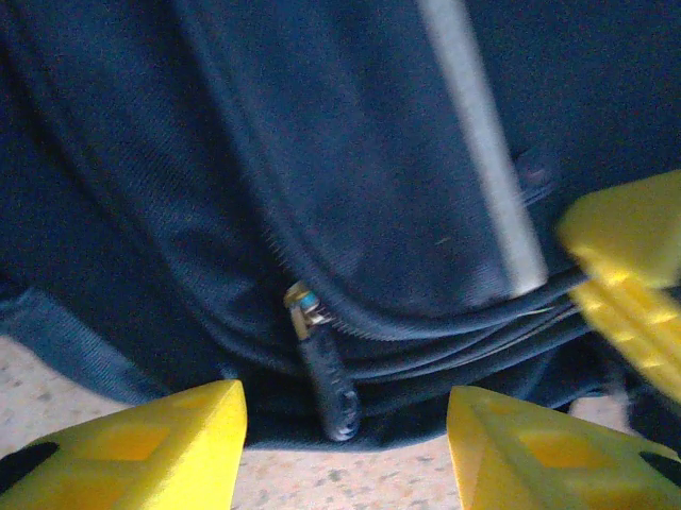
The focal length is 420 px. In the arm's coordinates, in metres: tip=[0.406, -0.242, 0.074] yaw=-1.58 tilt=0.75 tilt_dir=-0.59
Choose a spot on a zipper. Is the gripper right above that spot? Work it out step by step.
Zipper: pixel (336, 397)
Spot straight below the gripper: (325, 396)
Error right in the image: about 0.003 m
Error up in the image: about 0.000 m
Image right, in the arm's axes = (cos(yaw), sin(yaw)) = (cos(-1.58), sin(-1.58)) = (-0.009, -1.000)
Image up, in the arm's axes = (-sin(yaw), cos(yaw)) = (1.000, -0.009)
Move = error right * image right + error up * image up = 0.003 * (-0.009, -1.000) + 0.000 * (1.000, -0.009) = (0.000, -0.003) m
New position = tip + move = (0.406, -0.242) + (0.000, -0.003) = (0.406, -0.245) m
Length of the move = sqrt(0.000^2 + (-0.003)^2) = 0.003 m
Lined up (within 0.02 m)? 0.003 < 0.02, so yes
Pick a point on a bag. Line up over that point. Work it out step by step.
Bag: pixel (209, 154)
Spot straight below the gripper: (325, 396)
Error right in the image: about -0.032 m
Error up in the image: about 0.056 m
Image right, in the arm's axes = (cos(yaw), sin(yaw)) = (cos(-1.58), sin(-1.58)) = (-0.009, -1.000)
Image up, in the arm's axes = (-sin(yaw), cos(yaw)) = (1.000, -0.009)
Move = error right * image right + error up * image up = -0.032 * (-0.009, -1.000) + 0.056 * (1.000, -0.009) = (0.056, 0.031) m
New position = tip + move = (0.406, -0.242) + (0.056, 0.031) = (0.462, -0.211) m
Length of the move = sqrt(0.056^2 + 0.031^2) = 0.064 m
Lined up before moving (within 0.02 m)? 0.064 >= 0.02, so no
